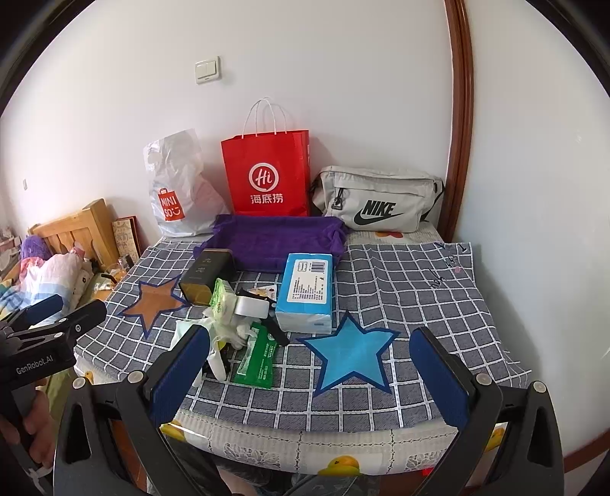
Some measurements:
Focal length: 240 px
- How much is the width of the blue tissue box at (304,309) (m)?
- Around 0.088 m across.
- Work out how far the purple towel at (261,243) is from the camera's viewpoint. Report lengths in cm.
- It's about 61.9 cm away.
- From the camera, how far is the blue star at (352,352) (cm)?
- 35.0 cm from the camera.
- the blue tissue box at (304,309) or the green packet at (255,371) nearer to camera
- The nearer one is the green packet.
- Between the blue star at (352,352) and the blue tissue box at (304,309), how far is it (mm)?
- Roughly 105 mm in a straight line.
